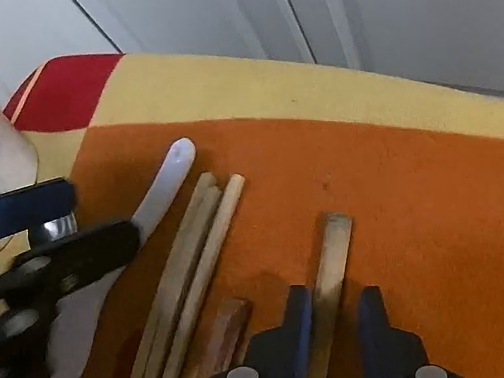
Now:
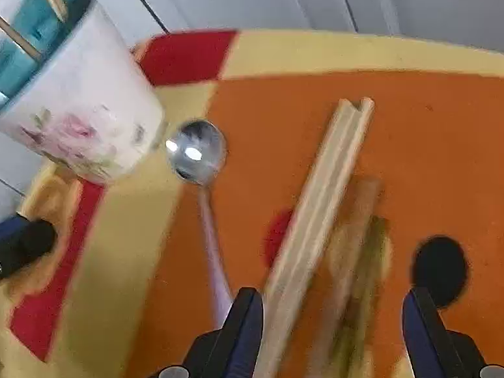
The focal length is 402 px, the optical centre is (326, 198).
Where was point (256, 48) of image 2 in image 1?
[131, 82]
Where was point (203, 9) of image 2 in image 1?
[137, 8]
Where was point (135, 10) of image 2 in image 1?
[69, 13]
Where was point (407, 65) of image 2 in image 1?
[301, 110]
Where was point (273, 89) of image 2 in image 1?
[137, 146]
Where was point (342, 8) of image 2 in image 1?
[282, 1]
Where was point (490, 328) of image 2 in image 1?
out of view
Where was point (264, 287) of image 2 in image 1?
out of view
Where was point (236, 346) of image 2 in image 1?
on the gripper
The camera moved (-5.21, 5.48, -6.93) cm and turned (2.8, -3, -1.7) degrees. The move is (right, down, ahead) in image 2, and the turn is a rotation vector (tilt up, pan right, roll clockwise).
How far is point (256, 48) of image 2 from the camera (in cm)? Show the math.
Match in image 1: (131, 82)
Lens distortion: too large to triangulate
Estimated depth ≈ 30.1 cm
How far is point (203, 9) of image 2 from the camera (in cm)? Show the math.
Match in image 1: (137, 8)
Lens distortion: too large to triangulate
Estimated depth ≈ 70.8 cm
